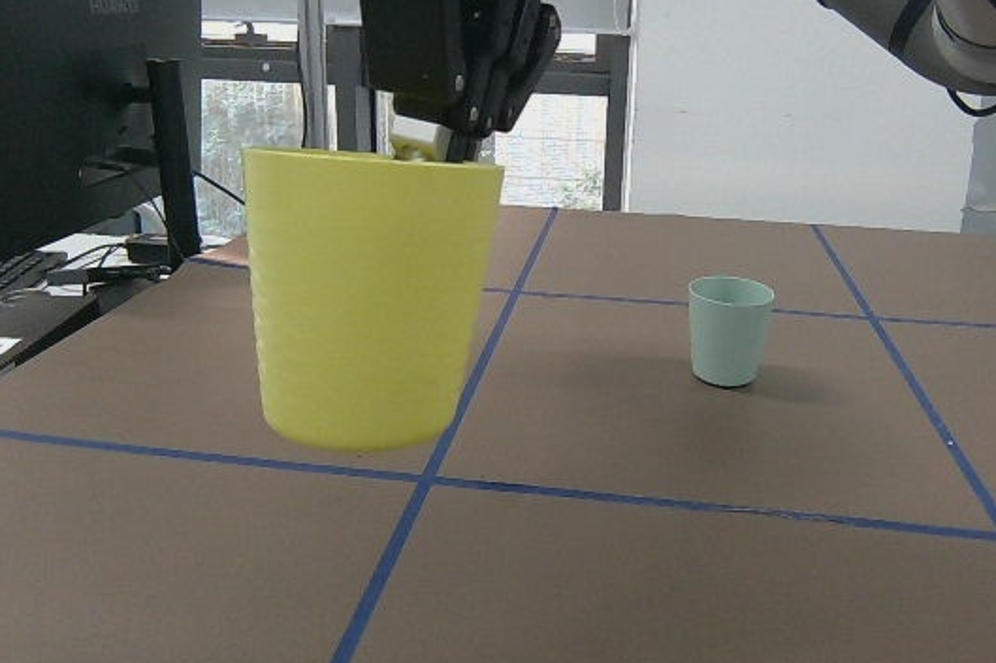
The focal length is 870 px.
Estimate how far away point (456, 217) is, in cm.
25.2
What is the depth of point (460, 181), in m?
0.250
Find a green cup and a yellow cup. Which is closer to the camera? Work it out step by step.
Green cup: pixel (727, 307), depth ≈ 76.1 cm
Yellow cup: pixel (368, 243), depth ≈ 24.2 cm
Depths: 24.2 < 76.1
Closer to the camera: yellow cup
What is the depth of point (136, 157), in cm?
115.6
